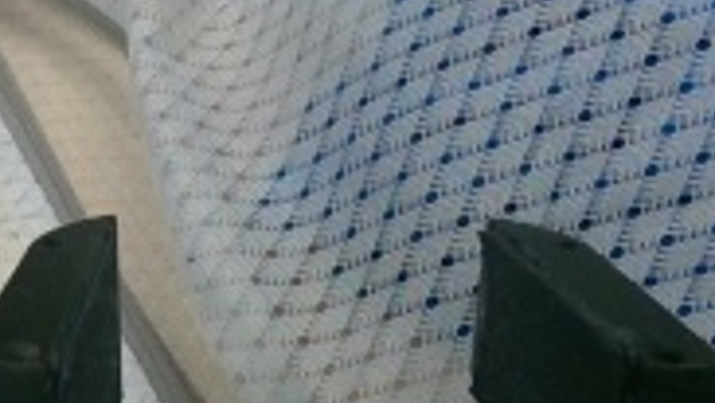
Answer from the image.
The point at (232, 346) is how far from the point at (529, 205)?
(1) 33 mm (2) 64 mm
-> 2
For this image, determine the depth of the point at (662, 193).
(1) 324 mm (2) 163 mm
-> 2
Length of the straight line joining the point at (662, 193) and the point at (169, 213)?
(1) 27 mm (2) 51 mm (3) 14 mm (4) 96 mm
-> 4
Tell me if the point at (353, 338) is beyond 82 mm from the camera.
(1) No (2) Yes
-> 2
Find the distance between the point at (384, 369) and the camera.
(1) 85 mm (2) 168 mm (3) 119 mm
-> 2
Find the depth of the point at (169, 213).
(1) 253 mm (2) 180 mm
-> 2
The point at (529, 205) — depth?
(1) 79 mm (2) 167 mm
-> 2
